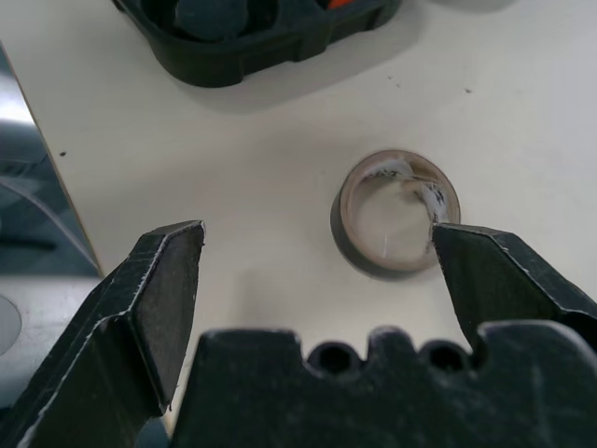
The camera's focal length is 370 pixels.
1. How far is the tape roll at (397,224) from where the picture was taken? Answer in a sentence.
The tape roll at (397,224) lies at roughly 5.8 inches from the camera.
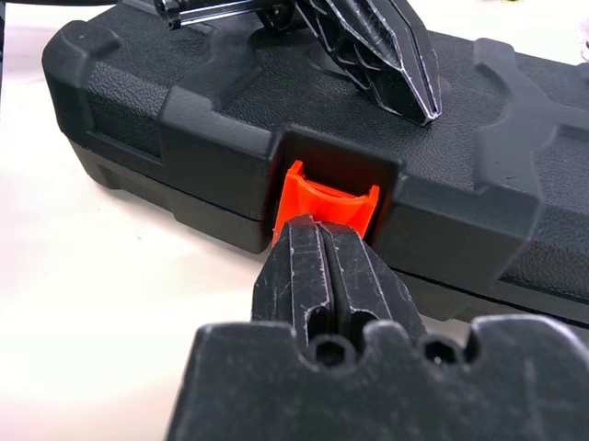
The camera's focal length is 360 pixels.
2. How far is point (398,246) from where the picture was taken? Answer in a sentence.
Point (398,246) lies at roughly 4.4 inches from the camera.
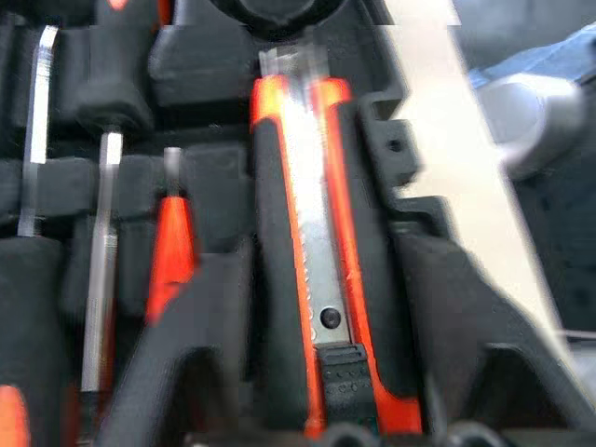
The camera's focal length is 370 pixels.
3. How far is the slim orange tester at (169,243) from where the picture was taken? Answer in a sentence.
The slim orange tester at (169,243) lies at roughly 3.9 inches from the camera.
